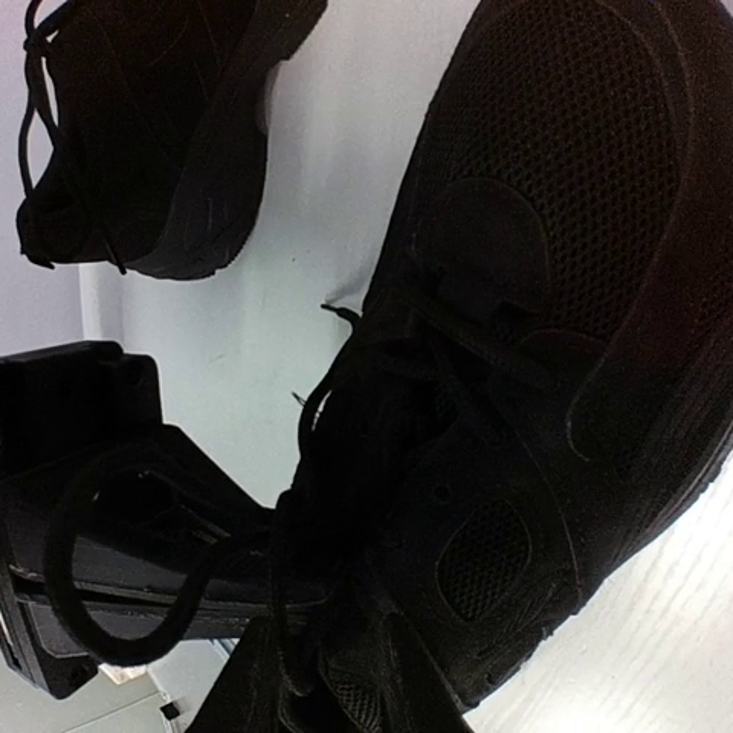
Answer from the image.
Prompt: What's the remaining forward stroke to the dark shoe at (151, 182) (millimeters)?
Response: 173

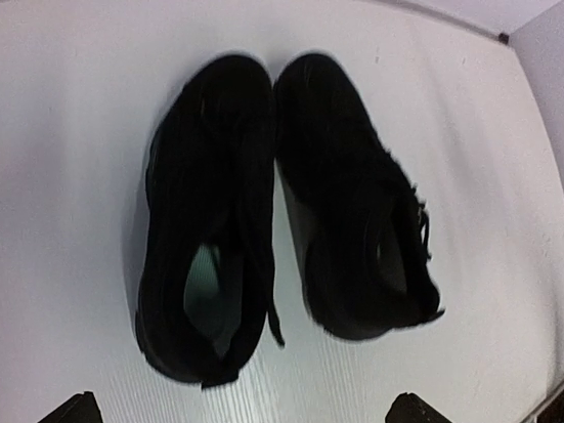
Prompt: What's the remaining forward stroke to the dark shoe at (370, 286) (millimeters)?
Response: 143

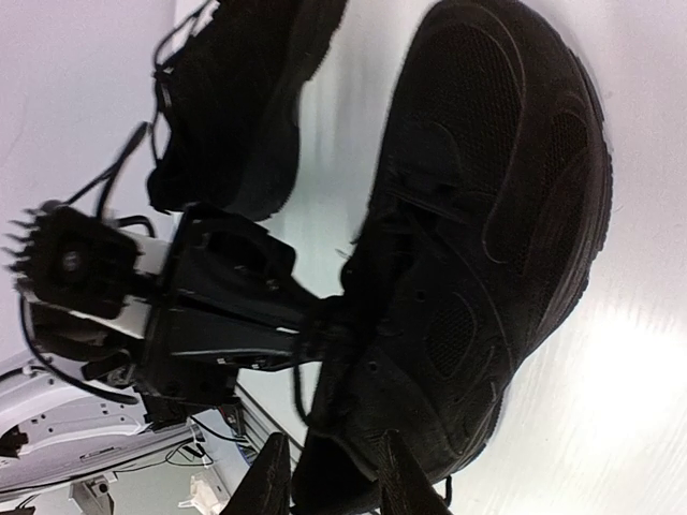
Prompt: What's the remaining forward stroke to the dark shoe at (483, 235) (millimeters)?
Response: 48

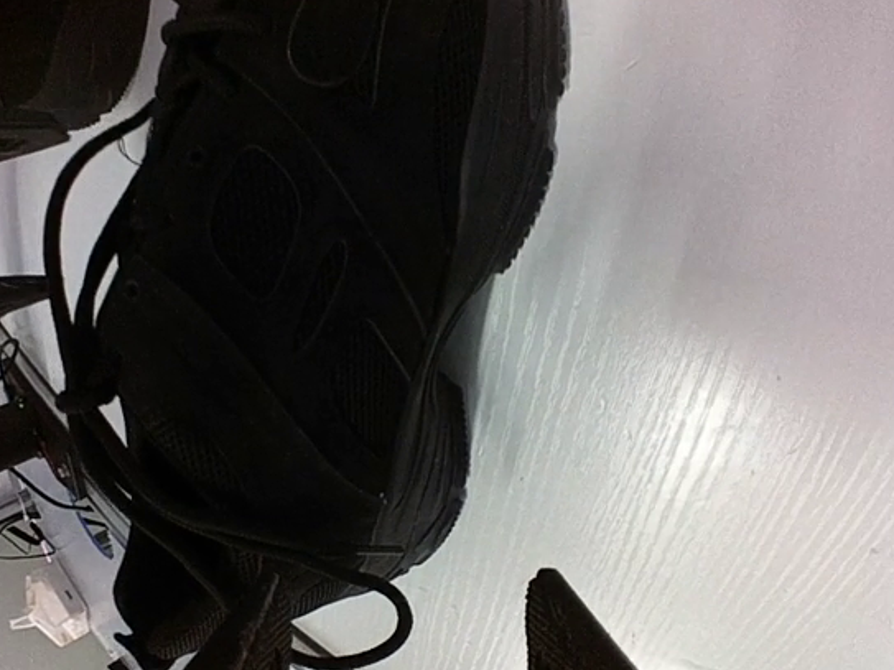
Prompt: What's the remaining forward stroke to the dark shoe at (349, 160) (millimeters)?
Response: 49

